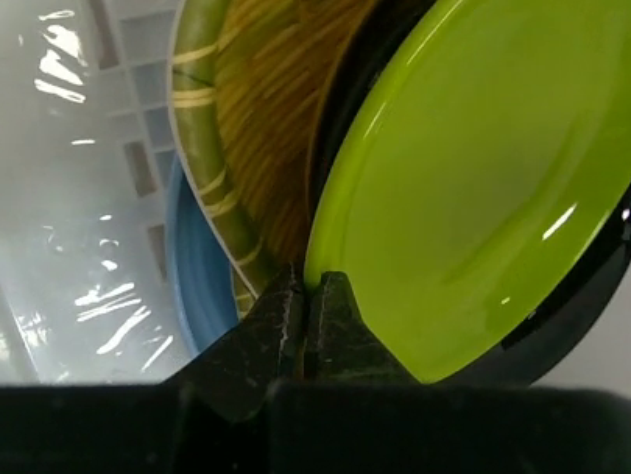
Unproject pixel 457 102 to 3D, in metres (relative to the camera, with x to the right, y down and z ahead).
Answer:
(0.040, -0.038, 0.170)

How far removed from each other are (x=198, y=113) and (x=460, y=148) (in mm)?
83

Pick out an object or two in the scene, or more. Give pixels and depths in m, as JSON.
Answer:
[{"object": "light blue plate", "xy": [201, 281], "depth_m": 0.191}, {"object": "lime green plate", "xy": [505, 145], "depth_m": 0.196}, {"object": "black plate", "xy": [619, 275], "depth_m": 0.238}, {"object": "yellow woven-look plate", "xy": [278, 38], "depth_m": 0.155}]

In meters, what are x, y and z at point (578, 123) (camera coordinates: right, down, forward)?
(0.093, -0.040, 0.210)

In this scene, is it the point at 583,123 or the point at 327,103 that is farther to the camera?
the point at 583,123

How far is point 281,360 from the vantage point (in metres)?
0.090

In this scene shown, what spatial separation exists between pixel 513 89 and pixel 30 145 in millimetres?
153

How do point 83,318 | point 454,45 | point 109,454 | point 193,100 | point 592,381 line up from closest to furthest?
point 109,454 → point 193,100 → point 454,45 → point 83,318 → point 592,381

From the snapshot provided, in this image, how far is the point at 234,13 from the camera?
141mm

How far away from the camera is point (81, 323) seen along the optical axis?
222 mm

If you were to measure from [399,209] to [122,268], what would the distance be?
10.6cm

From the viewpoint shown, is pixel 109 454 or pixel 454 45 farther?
pixel 454 45

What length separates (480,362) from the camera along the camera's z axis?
22.2 cm

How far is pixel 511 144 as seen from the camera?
197mm

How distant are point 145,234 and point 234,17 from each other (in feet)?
0.336

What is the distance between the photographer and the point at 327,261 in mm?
134

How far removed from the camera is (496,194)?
20.7 cm

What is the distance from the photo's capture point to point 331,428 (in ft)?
0.109
